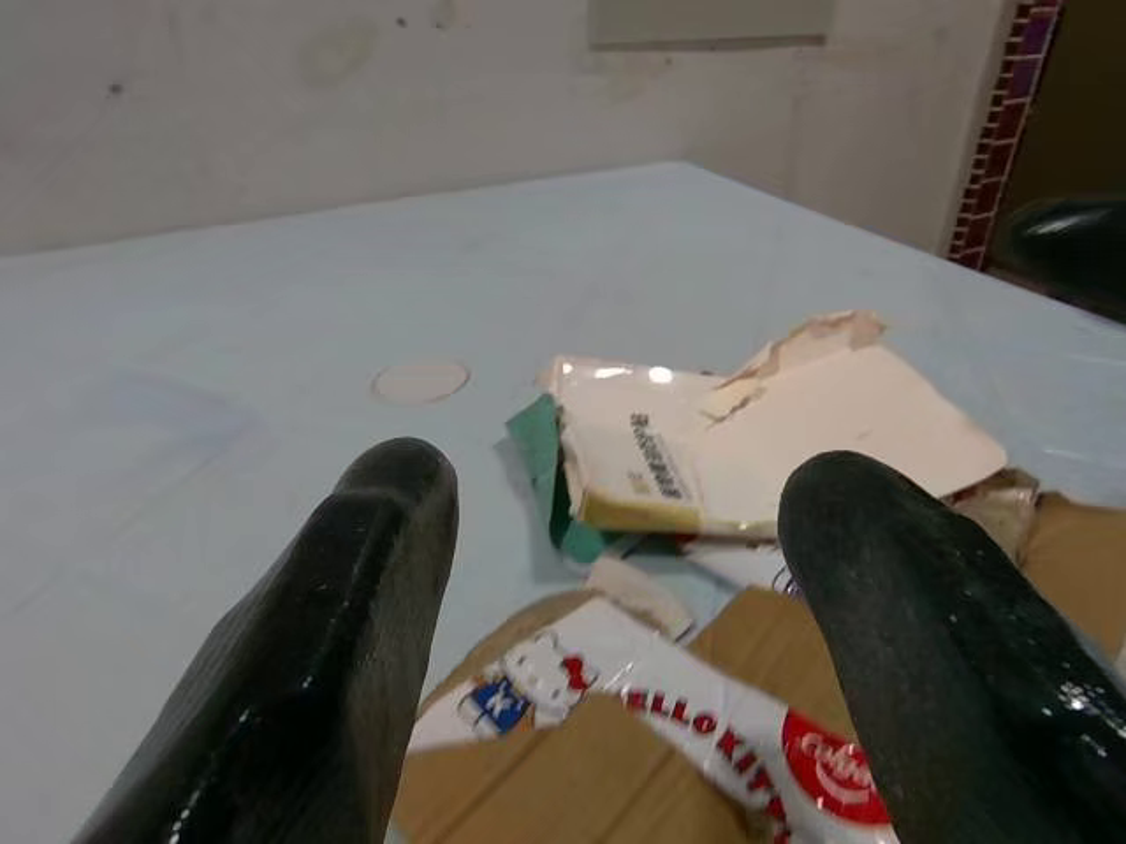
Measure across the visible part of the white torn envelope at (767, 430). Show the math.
Actual size ≈ 15.4 cm
Endpoints: (565, 463), (947, 402)
Size in the image = √((947 - 565)² + (463 - 402)²) = 387 px
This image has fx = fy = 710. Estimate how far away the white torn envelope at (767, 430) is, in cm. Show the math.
Depth = focal length × actual size / size in the image = 710 × 15.4 / 387 = 28.3 cm
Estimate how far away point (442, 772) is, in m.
0.164
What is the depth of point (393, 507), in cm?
7.8
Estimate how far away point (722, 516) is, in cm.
25.3
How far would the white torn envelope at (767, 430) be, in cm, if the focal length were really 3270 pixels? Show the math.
Depth = focal length × actual size / size in the image = 3270 × 15.4 / 387 = 130.1 cm
